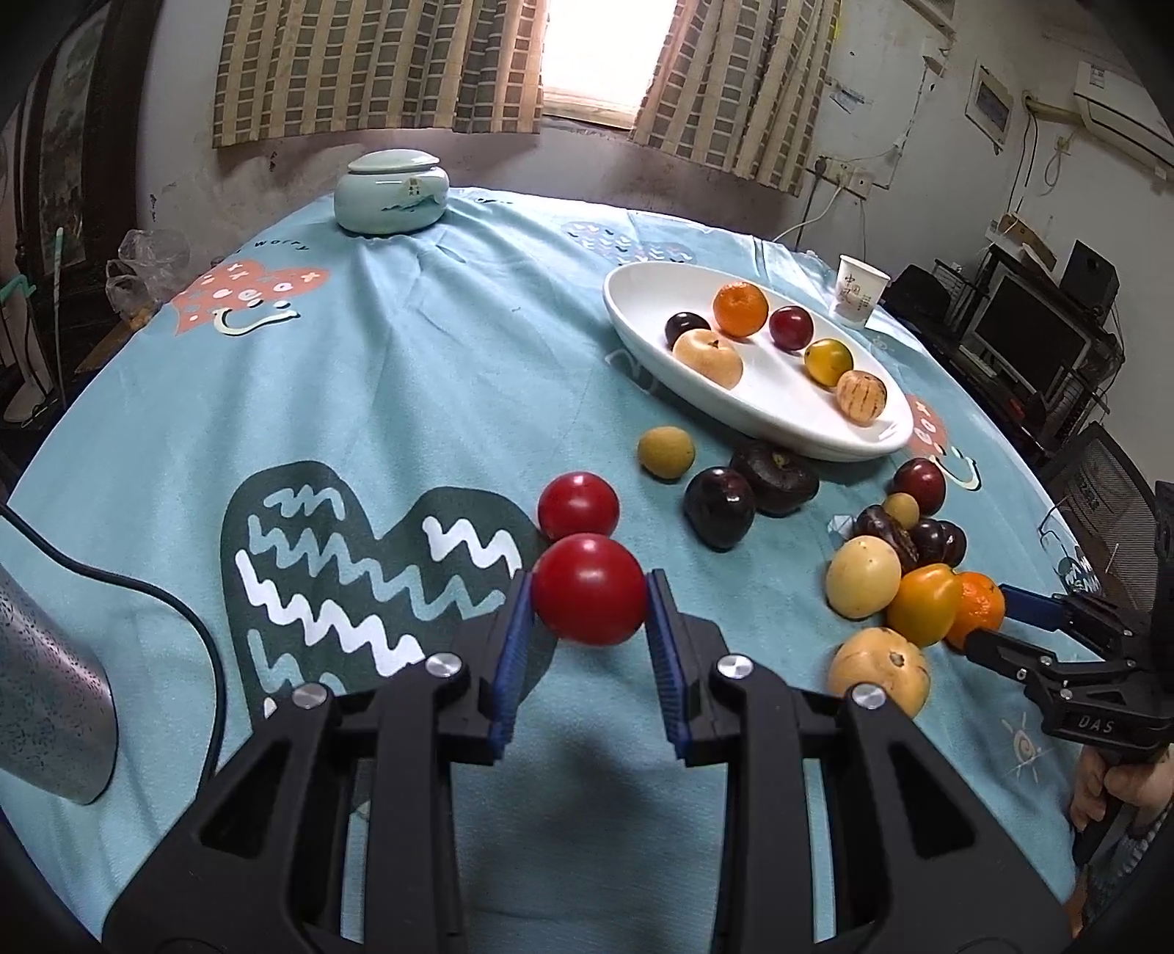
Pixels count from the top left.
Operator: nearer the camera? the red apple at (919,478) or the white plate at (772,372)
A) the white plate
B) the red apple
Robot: B)
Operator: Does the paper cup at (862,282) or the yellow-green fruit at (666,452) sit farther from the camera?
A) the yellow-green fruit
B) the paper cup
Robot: B)
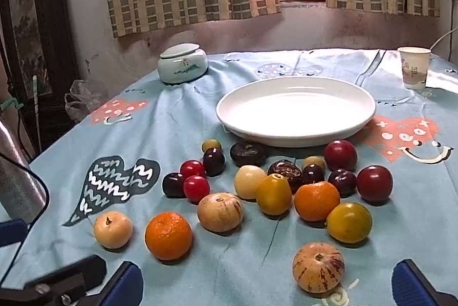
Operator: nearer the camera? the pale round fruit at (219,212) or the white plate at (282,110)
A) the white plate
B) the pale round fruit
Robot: B)
